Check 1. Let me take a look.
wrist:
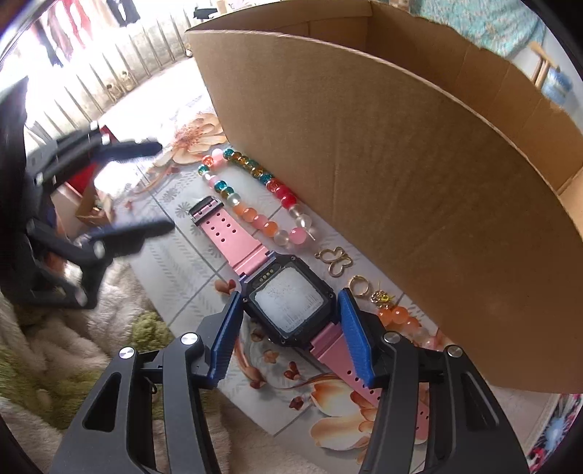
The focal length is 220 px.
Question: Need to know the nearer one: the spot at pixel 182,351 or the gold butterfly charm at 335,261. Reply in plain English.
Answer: Between the spot at pixel 182,351 and the gold butterfly charm at 335,261, the one that comes first in depth is the spot at pixel 182,351.

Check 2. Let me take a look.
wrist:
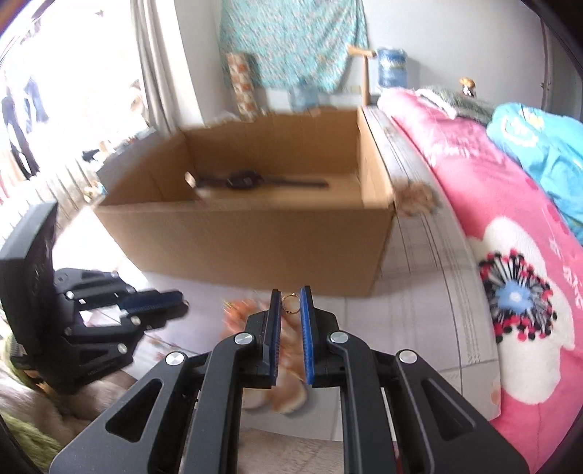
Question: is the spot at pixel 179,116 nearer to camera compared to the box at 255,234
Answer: no

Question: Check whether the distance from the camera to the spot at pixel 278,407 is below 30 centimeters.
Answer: yes

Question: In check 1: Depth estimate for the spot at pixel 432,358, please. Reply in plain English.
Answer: The spot at pixel 432,358 sits 6.5 centimeters from the camera.

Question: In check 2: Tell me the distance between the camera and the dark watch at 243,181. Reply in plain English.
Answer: From the lens, the dark watch at 243,181 is about 34.9 centimeters away.

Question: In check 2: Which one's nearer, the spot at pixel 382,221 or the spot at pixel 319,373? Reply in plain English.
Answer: Comparing how far the spot at pixel 382,221 and the spot at pixel 319,373 are from the camera, the nearer is the spot at pixel 319,373.

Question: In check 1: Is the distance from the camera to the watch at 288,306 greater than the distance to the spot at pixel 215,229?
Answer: no

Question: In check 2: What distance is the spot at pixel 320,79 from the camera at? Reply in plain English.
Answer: The spot at pixel 320,79 sits 166.5 centimeters from the camera.

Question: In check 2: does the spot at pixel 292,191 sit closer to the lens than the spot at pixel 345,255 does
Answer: no

